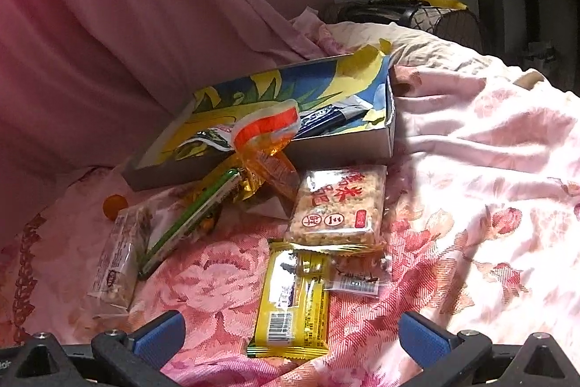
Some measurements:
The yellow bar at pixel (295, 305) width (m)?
Around 0.053 m across.

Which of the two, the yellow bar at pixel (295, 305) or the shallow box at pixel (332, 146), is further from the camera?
The shallow box, I'd say.

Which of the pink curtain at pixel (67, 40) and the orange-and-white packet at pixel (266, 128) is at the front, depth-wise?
The orange-and-white packet is closer.

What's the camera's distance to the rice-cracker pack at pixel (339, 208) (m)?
Roughly 0.280 m.

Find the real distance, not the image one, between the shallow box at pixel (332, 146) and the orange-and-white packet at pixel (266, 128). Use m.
About 0.073 m, straight-line.

